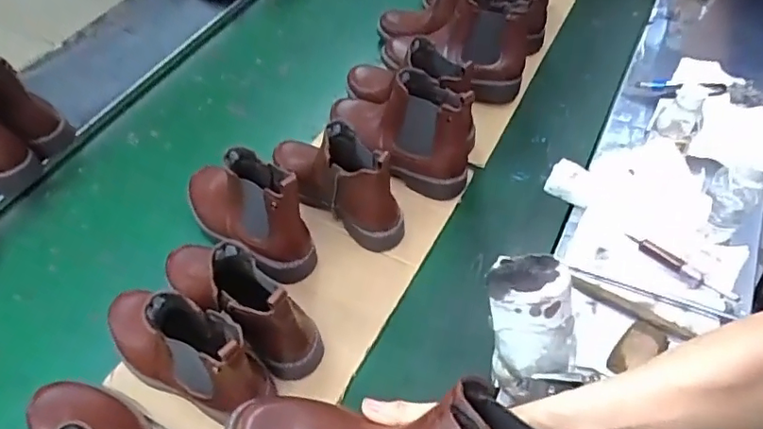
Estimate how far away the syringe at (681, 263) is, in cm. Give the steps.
Opposite edges: (628, 233), (733, 301)
Actual size ≈ 15.2 cm
Apparent size = sqrt((733 - 628)^2 + (301 - 233)^2) = 125 px
Focal length ≈ 570 px
Depth = focal length * actual size / apparent size = 570 * 15.2 / 125 = 69.3 cm
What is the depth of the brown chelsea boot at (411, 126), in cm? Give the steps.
Opposite edges: (345, 99), (454, 198)
Actual size ≈ 21.7 cm
Apparent size = sqrt((454 - 345)^2 + (198 - 99)^2) = 147 px
Depth = focal length * actual size / apparent size = 570 * 21.7 / 147 = 84.1 cm
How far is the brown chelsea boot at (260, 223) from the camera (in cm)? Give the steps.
Opposite edges: (189, 178), (316, 263)
Actual size ≈ 20.3 cm
Apparent size = sqrt((316 - 189)^2 + (263 - 178)^2) = 153 px
Depth = focal length * actual size / apparent size = 570 * 20.3 / 153 = 75.6 cm
